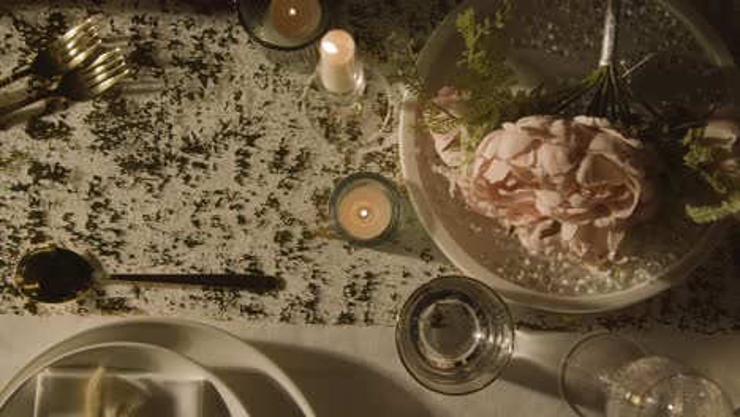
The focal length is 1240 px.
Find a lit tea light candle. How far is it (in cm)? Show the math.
Position in the image: (366, 207)
Endpoints: (350, 176), (381, 239)
Span in pixels = sqrt((381 - 350)^2 + (239 - 176)^2) = 70 px
Actual span ≈ 5.3 cm
Distance = focal length * actual span / span in pixels = 1240 * 5.3 / 70 = 93.9 cm
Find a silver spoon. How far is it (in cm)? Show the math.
Position in the image: (86, 274)
Endpoints: (16, 274), (279, 283)
Span in pixels = sqrt((279 - 16)^2 + (283 - 274)^2) = 263 px
Actual span ≈ 19.6 cm
Distance = focal length * actual span / span in pixels = 1240 * 19.6 / 263 = 92.4 cm
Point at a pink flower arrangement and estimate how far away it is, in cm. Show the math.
Position in the image: (558, 182)
Endpoints: (440, 155), (655, 204)
Span in pixels = sqrt((655 - 440)^2 + (204 - 155)^2) = 221 px
Actual span ≈ 13.5 cm
Distance = focal length * actual span / span in pixels = 1240 * 13.5 / 221 = 75.7 cm
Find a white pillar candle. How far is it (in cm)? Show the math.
Position in the image: (337, 62)
Endpoints: (336, 30), (339, 93)
Span in pixels = sqrt((339 - 336)^2 + (93 - 30)^2) = 63 px
Actual span ≈ 4.6 cm
Distance = focal length * actual span / span in pixels = 1240 * 4.6 / 63 = 90.5 cm
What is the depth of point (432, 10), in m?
0.940
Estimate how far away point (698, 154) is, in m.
0.756
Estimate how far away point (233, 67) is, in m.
0.944
